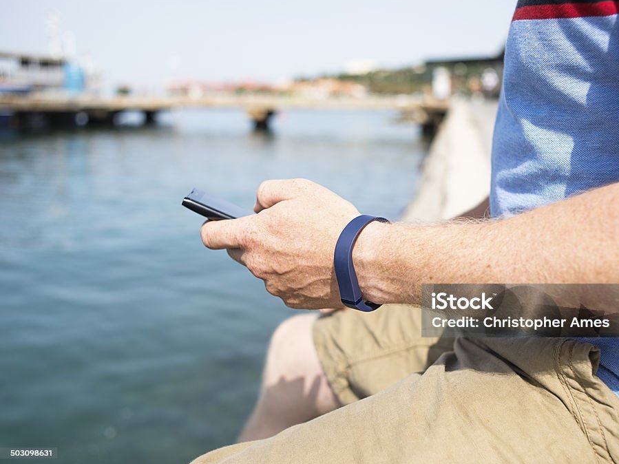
Does the blue activity wristband @ (x=348, y=266) measure less than 0.03 meters from side to side? Answer in JSON. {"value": true}
Quick question, how long is the blue activity wristband @ (x=348, y=266) (meters)? A rough figure will do. Answer in JSON. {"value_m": 0.06}
